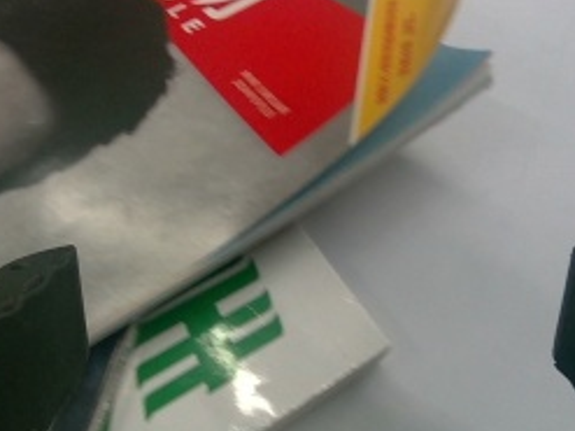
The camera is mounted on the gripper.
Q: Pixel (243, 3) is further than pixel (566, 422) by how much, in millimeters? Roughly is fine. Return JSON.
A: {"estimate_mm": 34}
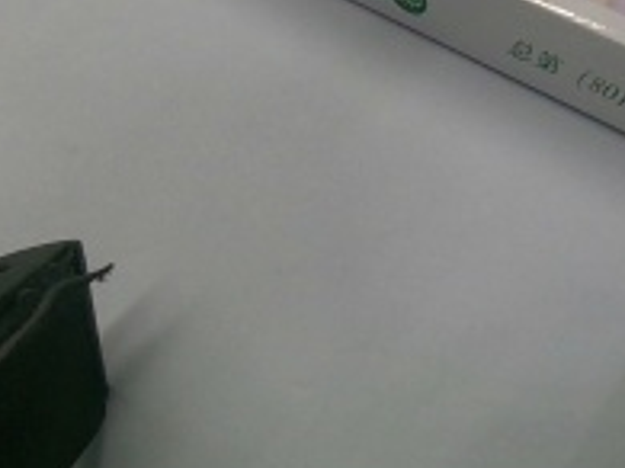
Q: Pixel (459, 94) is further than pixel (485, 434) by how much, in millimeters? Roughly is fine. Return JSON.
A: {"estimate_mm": 24}
